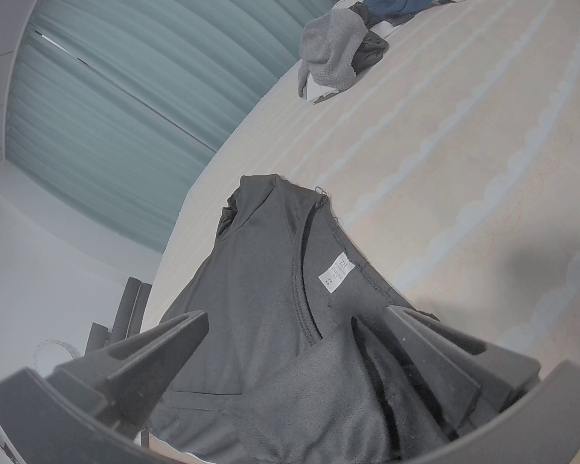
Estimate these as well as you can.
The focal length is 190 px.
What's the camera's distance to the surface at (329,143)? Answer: 26.4 centimetres
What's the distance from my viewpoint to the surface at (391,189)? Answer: 16.0 centimetres
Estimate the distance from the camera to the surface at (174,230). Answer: 111.5 centimetres
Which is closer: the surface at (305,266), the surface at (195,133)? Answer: the surface at (305,266)
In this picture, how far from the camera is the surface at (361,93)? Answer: 25.9 centimetres
